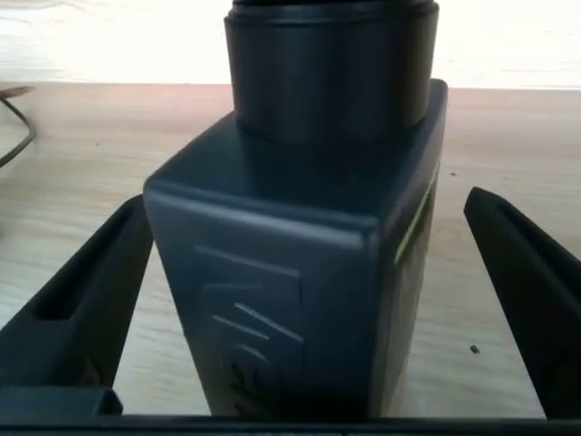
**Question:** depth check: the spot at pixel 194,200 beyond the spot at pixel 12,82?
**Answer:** no

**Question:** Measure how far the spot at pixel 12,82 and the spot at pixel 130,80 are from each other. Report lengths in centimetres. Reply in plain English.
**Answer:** About 18.5 cm, straight-line.

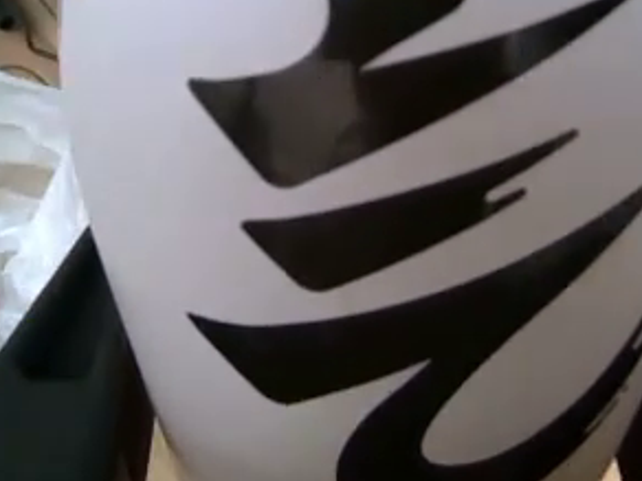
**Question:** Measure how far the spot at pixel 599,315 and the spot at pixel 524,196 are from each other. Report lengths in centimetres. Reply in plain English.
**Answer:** About 1.6 cm, straight-line.

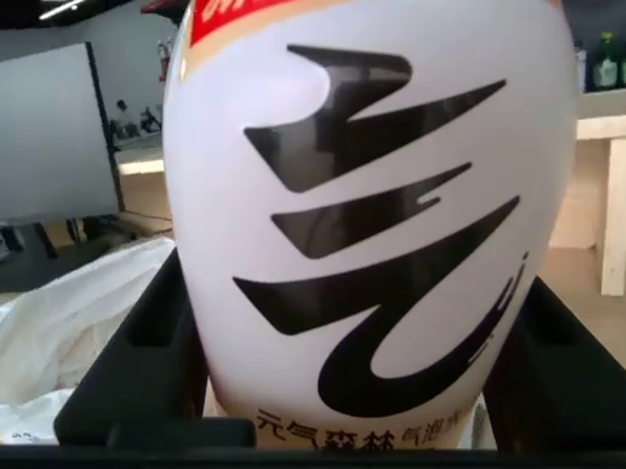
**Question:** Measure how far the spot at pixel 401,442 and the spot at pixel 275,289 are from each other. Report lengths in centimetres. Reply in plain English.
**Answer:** About 4.2 cm, straight-line.

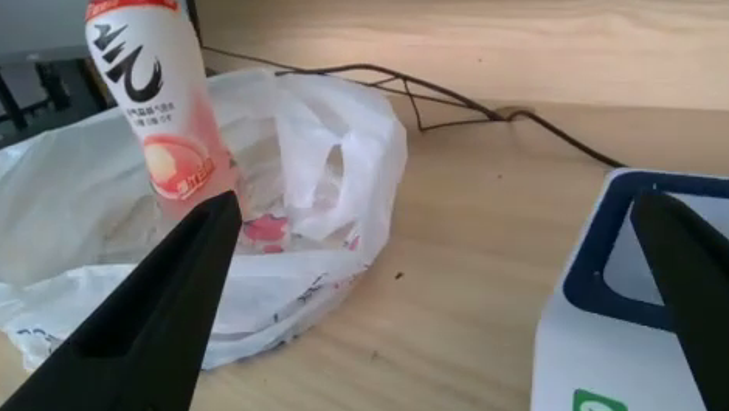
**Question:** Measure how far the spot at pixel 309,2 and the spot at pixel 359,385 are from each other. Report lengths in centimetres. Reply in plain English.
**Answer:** About 54.7 cm, straight-line.

